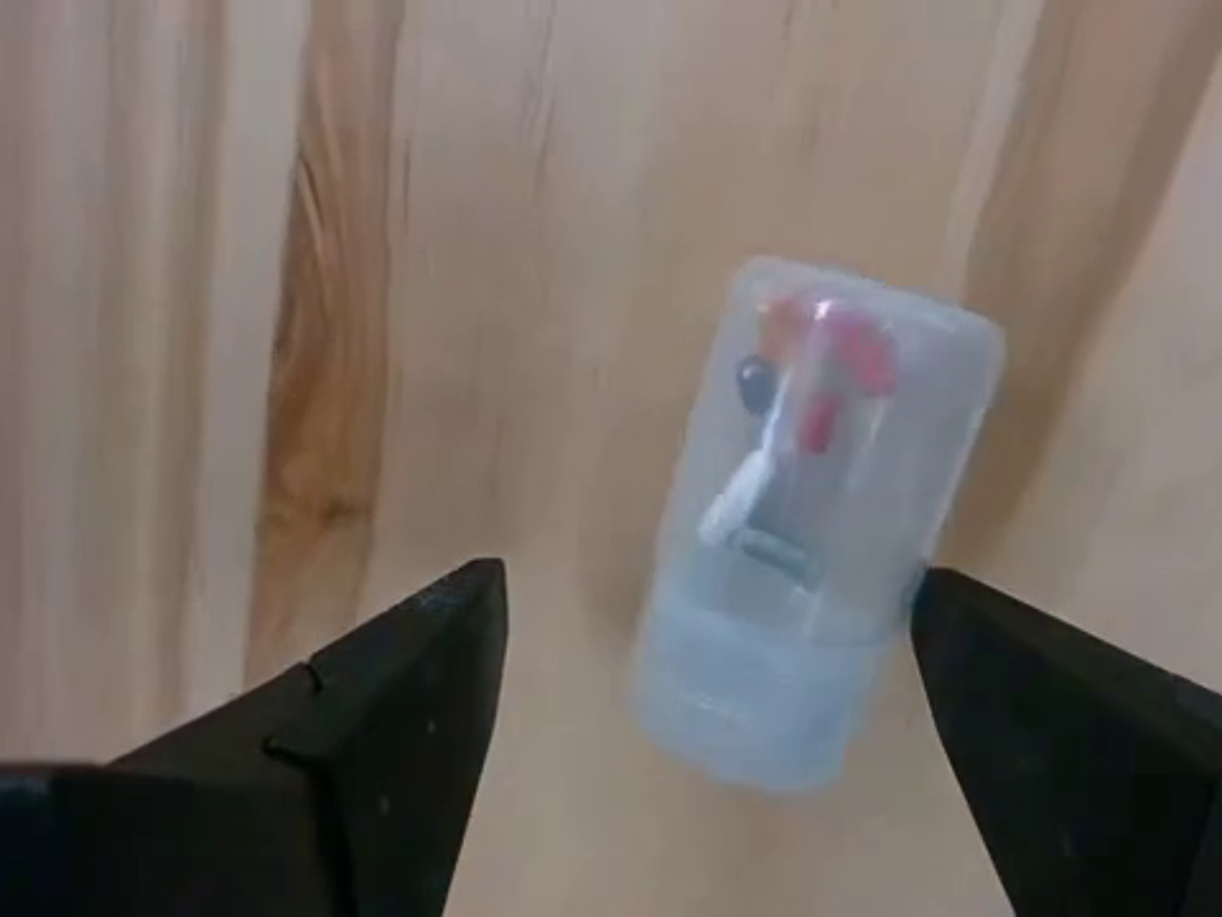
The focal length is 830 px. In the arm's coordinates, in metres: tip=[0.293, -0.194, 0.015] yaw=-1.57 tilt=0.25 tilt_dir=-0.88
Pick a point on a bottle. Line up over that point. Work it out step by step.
Bottle: at (854, 370)
Spot straight below the gripper: (723, 609)
Gap right in the picture ≈ 0.013 m
Gap up in the picture ≈ 0.032 m
Picture right, in the arm's axes = (cos(yaw), sin(yaw)) = (cos(-1.57), sin(-1.57)) = (0.001, -1.000)
Picture up, in the arm's axes = (-sin(yaw), cos(yaw)) = (1.000, 0.001)
Move = gap right * picture right + gap up * picture up = 0.013 * (0.001, -1.000) + 0.032 * (1.000, 0.001) = (0.032, -0.013) m
Target = tip + move = (0.293, -0.194) + (0.032, -0.013) = (0.325, -0.207) m
Length of the move = sqrt(0.032^2 + (-0.013)^2) = 0.035 m
Lined up already (within 0.02 m)? 0.035 >= 0.02, so no
